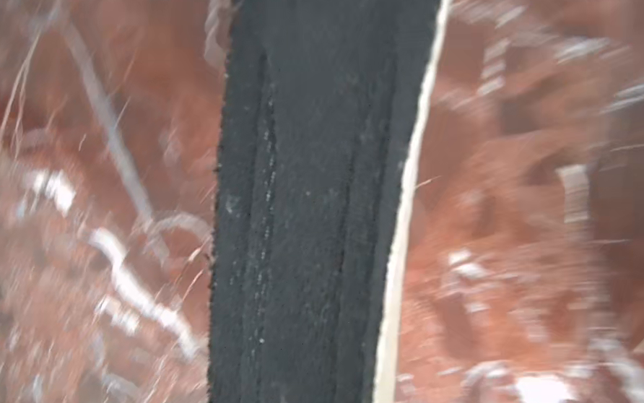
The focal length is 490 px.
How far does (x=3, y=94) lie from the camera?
0.419 meters

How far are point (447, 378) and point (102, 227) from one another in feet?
0.806

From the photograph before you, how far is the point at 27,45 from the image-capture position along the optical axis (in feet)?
1.386

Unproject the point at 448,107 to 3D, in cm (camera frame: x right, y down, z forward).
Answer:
(7.2, -4.8, 26.9)

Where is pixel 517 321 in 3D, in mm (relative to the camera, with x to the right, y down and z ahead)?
(96, 55, 227)

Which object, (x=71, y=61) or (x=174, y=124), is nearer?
(x=174, y=124)

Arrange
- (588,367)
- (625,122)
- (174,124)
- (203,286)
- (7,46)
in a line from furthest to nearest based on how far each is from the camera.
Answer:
(7,46), (174,124), (203,286), (625,122), (588,367)

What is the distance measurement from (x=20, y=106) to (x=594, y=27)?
1.339 feet

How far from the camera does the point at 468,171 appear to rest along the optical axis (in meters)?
0.256

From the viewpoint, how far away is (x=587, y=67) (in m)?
0.245

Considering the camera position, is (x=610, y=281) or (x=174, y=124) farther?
(x=174, y=124)

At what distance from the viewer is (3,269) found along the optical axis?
36.9cm

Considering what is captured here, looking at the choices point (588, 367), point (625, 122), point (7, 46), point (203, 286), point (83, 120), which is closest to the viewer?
point (588, 367)

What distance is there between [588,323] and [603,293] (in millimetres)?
15

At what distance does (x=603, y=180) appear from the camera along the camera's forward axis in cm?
22.8

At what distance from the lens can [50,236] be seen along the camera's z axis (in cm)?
36.0

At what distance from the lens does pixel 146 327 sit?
309mm

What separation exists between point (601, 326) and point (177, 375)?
231 mm

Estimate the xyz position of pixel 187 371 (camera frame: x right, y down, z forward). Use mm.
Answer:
(-78, 94, 290)

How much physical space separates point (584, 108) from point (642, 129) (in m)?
0.028

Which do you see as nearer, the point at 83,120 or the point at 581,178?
the point at 581,178

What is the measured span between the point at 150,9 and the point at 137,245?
0.167 meters

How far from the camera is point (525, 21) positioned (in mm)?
265
